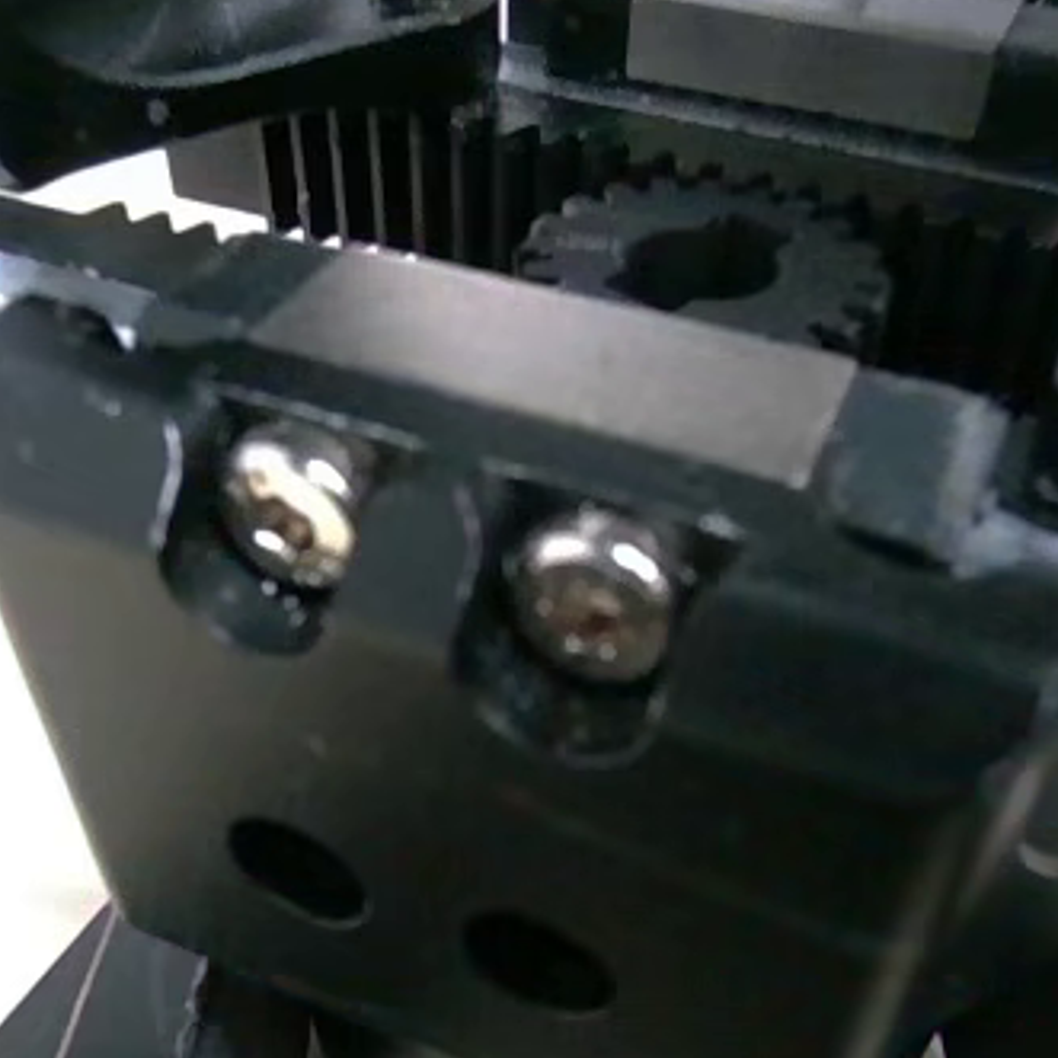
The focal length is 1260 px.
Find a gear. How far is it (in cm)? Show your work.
Pixel: (746, 257)
Endpoints: (558, 213), (891, 290)
Size in pixels = √((891 - 558)² + (290 - 213)²) = 342 px
Physical size ≈ 1.6 cm
Depth = focal length × physical size / size in pixels = 1260 × 1.6 / 342 = 5.9 cm
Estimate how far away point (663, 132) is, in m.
0.067
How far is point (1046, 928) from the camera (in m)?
0.056
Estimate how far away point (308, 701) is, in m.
0.050
